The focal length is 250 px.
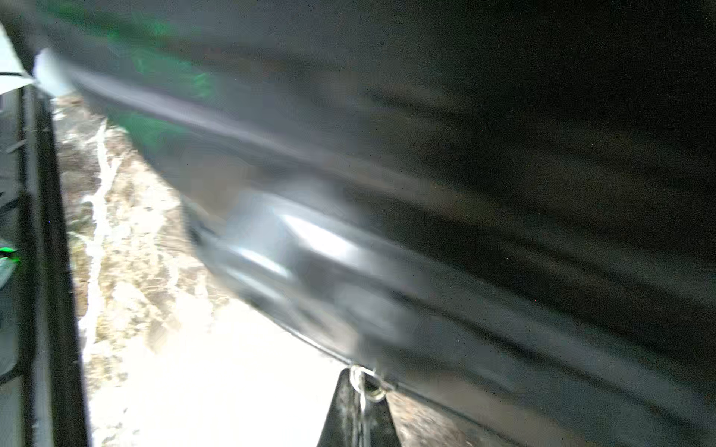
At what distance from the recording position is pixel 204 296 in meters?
0.207

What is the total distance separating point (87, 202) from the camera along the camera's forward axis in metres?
0.258

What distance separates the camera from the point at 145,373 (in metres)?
0.185

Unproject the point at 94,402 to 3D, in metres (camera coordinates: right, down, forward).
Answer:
(-0.186, 0.116, 0.178)

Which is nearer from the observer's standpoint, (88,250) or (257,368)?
(257,368)

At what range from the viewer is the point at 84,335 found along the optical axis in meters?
0.199

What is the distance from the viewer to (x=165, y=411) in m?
0.174

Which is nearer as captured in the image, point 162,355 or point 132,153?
point 162,355

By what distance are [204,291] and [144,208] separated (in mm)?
117

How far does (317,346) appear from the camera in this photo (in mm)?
186

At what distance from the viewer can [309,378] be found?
17.8 centimetres

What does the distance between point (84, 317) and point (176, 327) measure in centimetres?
8.1

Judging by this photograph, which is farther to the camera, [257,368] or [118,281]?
[118,281]

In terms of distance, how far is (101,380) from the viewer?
0.184m

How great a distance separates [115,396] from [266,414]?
0.113 meters

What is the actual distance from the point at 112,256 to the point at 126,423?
0.132 metres

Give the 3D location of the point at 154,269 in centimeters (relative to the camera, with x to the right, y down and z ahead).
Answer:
(-17.6, 3.3, 22.1)

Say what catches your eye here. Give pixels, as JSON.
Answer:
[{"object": "small silver zipper pull ring", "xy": [366, 381]}]
